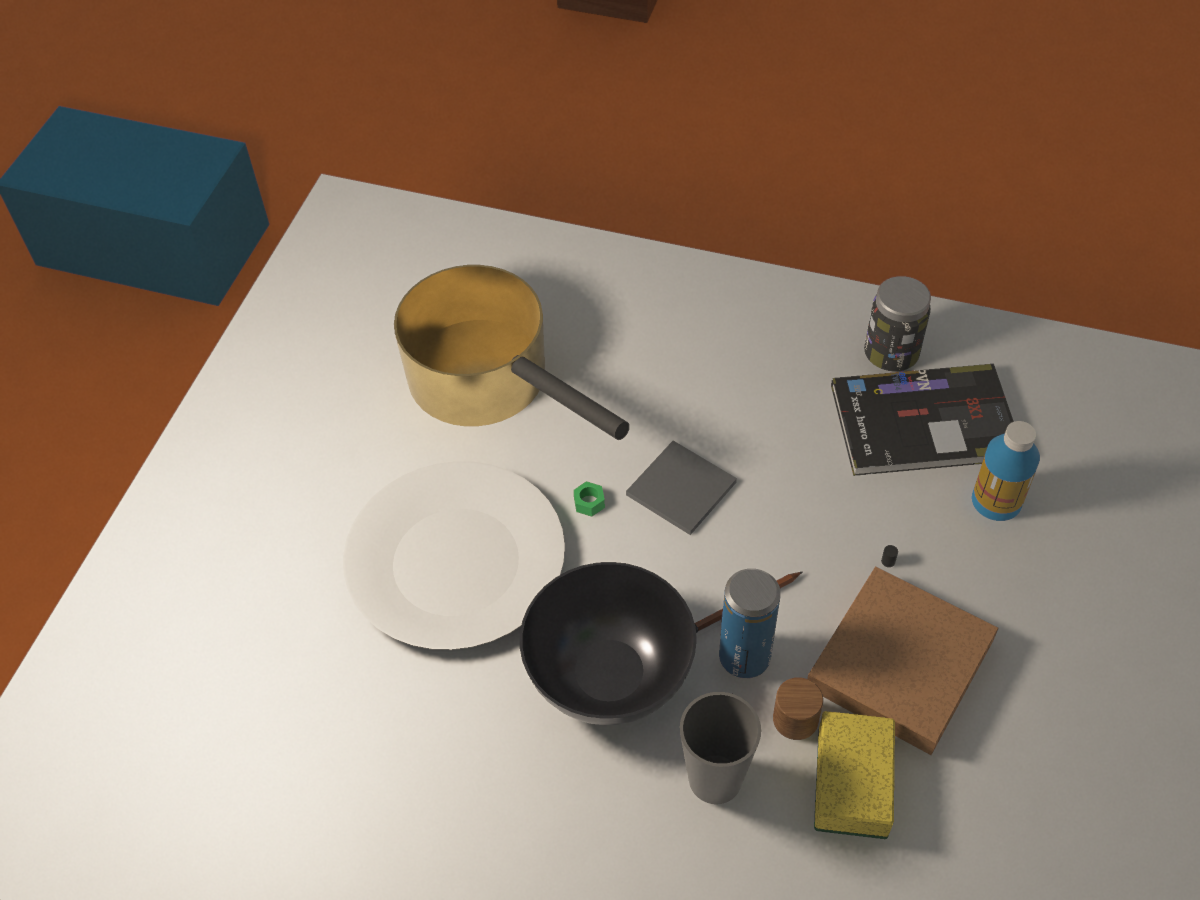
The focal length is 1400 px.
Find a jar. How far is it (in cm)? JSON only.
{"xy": [898, 323], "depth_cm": 158.4}
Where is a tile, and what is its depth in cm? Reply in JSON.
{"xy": [681, 487], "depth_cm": 155.1}
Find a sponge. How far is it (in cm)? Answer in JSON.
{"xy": [855, 775], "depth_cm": 131.3}
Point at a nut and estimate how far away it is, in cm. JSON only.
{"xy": [585, 492], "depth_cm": 155.2}
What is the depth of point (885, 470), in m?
1.565
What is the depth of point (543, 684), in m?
1.383
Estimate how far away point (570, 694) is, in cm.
140.5
